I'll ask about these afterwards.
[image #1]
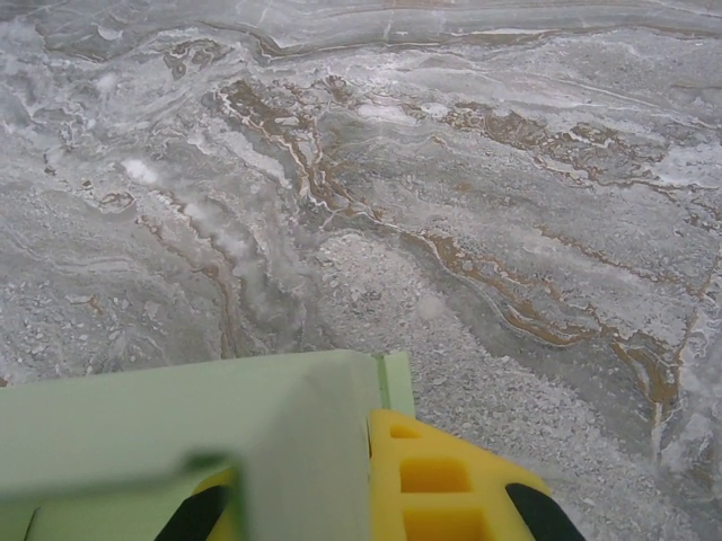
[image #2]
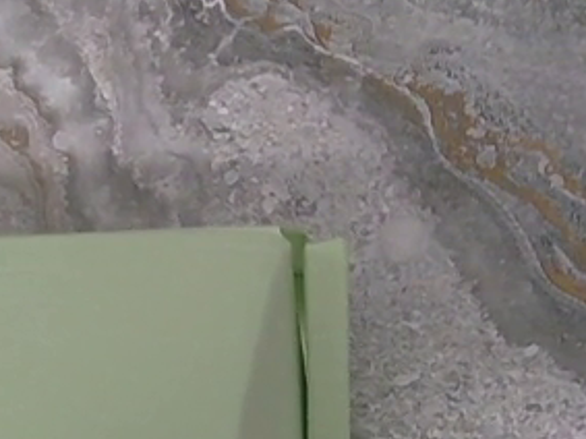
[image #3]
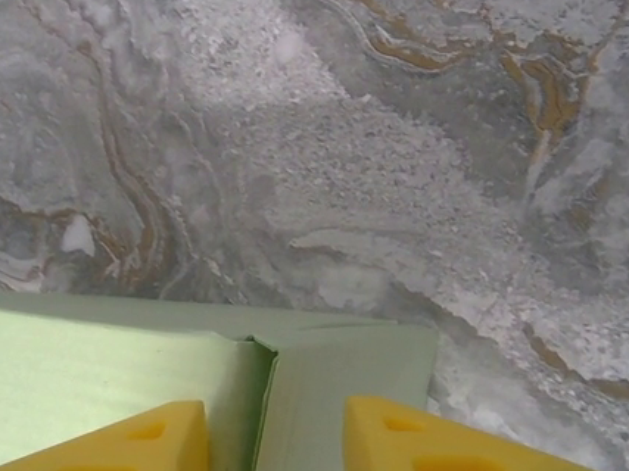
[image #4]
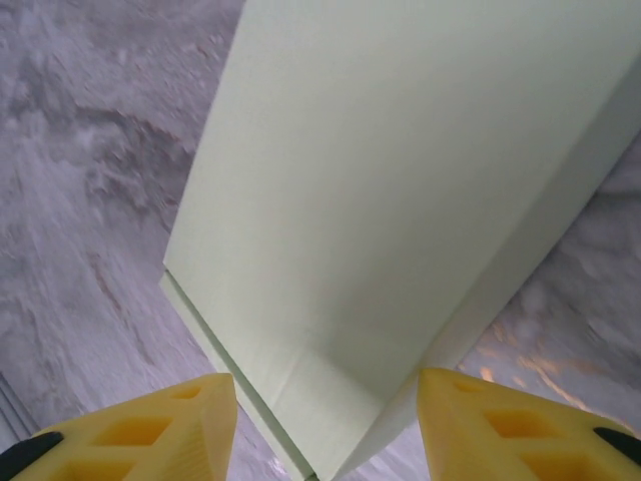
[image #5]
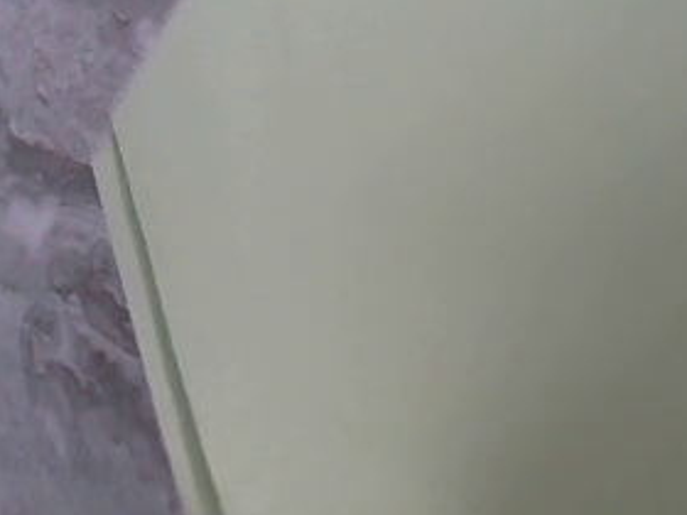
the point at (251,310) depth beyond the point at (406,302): 2.6 cm
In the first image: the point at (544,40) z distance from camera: 29.6 cm
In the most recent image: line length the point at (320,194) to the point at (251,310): 2.4 cm
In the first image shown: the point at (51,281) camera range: 23.6 cm
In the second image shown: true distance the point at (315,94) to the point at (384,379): 7.6 cm
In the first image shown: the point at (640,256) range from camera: 20.4 cm
